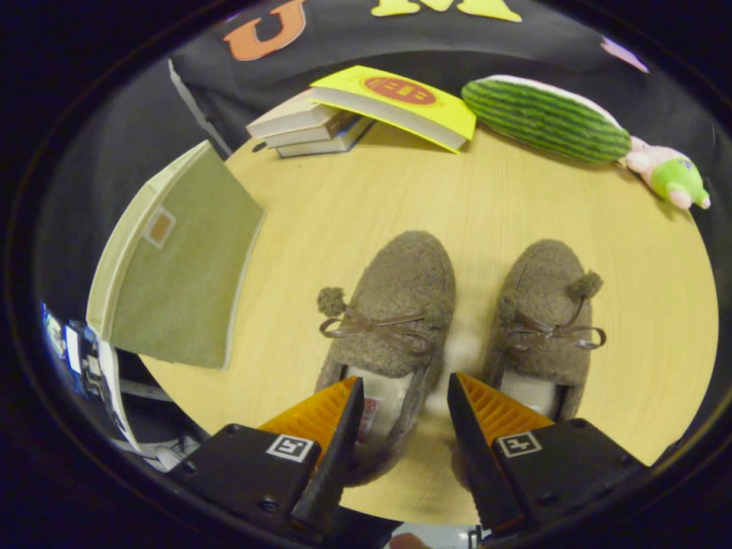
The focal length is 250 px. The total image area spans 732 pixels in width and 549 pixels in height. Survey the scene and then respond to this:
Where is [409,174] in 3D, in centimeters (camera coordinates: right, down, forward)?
(5.9, -16.8, 33.4)

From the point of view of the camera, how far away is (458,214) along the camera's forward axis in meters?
0.275

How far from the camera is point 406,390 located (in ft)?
0.444

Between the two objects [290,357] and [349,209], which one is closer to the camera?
[290,357]

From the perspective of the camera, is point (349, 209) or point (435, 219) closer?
point (435, 219)

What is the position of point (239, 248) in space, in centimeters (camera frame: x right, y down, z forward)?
(-17.3, -4.2, 30.7)

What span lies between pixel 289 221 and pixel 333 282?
0.144 metres

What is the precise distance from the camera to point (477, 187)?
0.291 m

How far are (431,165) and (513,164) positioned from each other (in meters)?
0.131

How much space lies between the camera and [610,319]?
16.2 cm

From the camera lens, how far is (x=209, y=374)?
254 millimetres

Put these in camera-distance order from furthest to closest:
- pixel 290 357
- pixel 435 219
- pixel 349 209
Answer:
pixel 349 209, pixel 435 219, pixel 290 357

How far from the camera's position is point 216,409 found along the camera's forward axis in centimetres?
22.7

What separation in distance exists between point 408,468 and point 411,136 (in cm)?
54.9

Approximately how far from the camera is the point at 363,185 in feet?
1.123

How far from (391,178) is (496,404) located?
33.7cm

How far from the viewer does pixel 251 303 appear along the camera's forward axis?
11.31 inches

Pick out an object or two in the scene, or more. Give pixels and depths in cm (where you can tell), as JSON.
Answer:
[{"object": "watermelon-patterned plush", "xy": [546, 118], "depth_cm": 21.6}, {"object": "round wooden table", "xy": [379, 199], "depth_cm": 31.8}, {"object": "yellow book", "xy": [398, 103], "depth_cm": 28.5}, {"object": "green fabric storage box", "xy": [174, 267]}]
